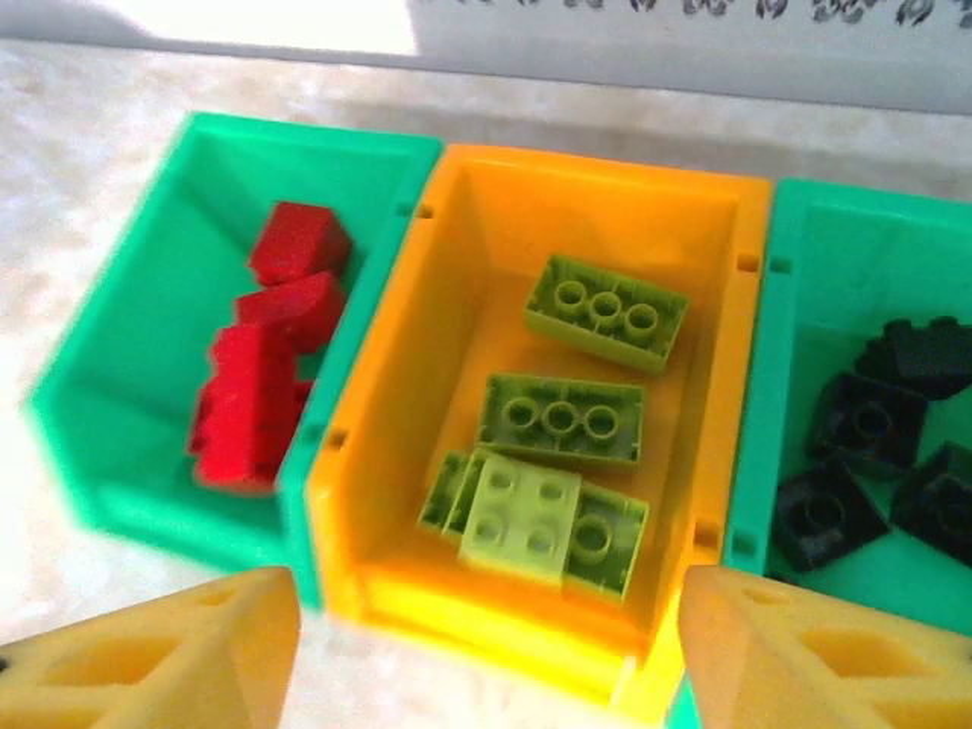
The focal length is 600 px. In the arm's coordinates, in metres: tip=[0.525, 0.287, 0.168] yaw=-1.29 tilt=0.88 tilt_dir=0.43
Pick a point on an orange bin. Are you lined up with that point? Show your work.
Orange bin: at (456, 198)
Spot straight below the gripper: (548, 615)
Error right in the image: about -0.025 m
Error up in the image: about 0.145 m
Image right, in the arm's axes = (cos(yaw), sin(yaw)) = (cos(-1.29), sin(-1.29)) = (0.277, -0.961)
Image up, in the arm's axes = (-sin(yaw), cos(yaw)) = (0.961, 0.277)
Move = error right * image right + error up * image up = -0.025 * (0.277, -0.961) + 0.145 * (0.961, 0.277) = (0.132, 0.064) m
New position = tip + move = (0.525, 0.287) + (0.132, 0.064) = (0.657, 0.351) m
Distance to move = sqrt(0.132^2 + 0.064^2) = 0.147 m
Lined up (within 0.02 m)? 0.147 >= 0.02, so no
